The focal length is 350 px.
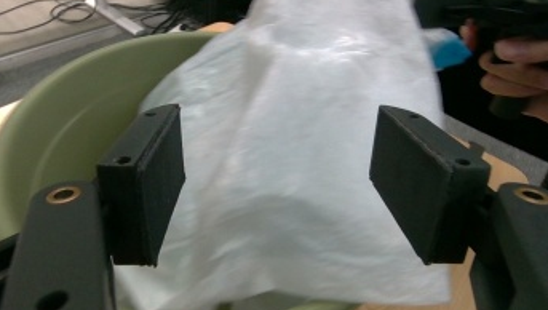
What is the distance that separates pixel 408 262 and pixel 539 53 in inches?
6.98

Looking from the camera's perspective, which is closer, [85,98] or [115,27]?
[85,98]

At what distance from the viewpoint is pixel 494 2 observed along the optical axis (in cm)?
21.6

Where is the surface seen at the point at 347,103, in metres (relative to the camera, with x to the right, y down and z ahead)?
(0.037, -0.026, 0.175)

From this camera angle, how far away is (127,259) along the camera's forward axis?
82 millimetres

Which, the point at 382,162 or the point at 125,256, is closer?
the point at 125,256

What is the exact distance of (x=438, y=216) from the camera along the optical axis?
0.081 m

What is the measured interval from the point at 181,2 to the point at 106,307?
2.116 metres

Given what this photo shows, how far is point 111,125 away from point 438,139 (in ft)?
0.726

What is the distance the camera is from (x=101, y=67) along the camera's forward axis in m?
0.221

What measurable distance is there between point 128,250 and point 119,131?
0.628 ft

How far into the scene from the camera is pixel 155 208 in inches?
3.29

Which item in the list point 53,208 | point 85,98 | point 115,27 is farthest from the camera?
point 115,27

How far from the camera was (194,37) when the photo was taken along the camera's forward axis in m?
0.257

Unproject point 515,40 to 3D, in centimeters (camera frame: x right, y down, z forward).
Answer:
(15.8, -7.5, 22.9)

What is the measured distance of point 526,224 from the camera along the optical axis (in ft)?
0.214

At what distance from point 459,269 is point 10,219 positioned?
0.399m

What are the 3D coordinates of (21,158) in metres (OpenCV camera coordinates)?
(-0.126, 0.002, 0.167)

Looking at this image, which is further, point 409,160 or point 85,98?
point 85,98

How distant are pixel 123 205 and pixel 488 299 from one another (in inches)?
3.08

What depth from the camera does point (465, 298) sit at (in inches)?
14.08

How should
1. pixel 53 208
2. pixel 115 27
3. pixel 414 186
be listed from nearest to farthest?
pixel 53 208, pixel 414 186, pixel 115 27

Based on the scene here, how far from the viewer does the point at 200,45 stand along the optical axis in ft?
0.858
